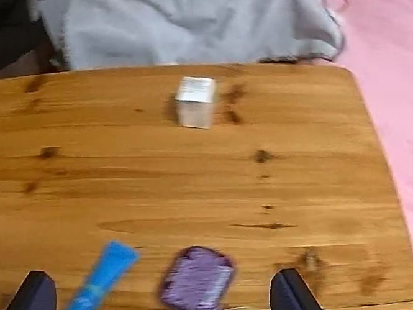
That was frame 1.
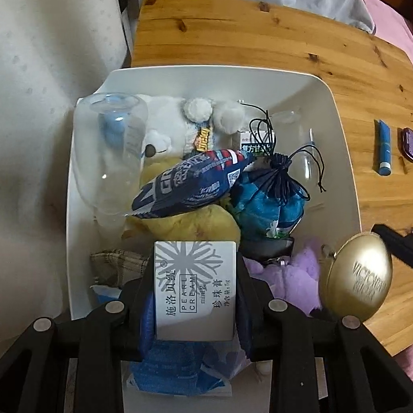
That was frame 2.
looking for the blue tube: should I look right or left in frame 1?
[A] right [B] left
[B]
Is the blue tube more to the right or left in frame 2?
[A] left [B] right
[B]
